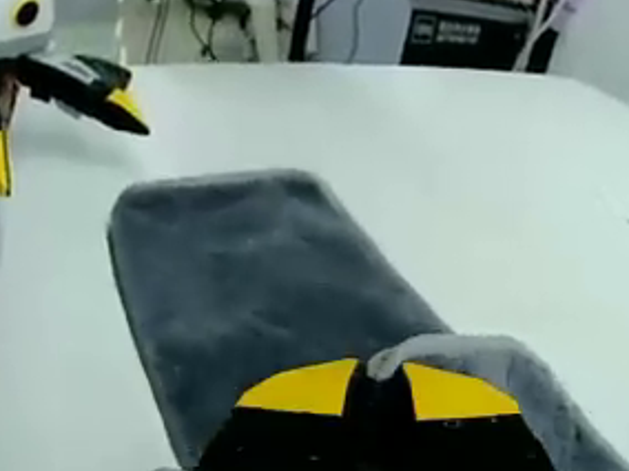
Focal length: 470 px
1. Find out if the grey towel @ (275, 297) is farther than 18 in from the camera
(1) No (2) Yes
1
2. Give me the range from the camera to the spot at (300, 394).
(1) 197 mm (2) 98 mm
2
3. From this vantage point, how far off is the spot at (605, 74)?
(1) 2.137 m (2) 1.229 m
1
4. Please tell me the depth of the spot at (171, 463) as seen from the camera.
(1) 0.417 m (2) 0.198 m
2
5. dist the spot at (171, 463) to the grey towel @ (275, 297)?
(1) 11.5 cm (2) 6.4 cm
1
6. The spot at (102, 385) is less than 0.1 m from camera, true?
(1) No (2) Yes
1
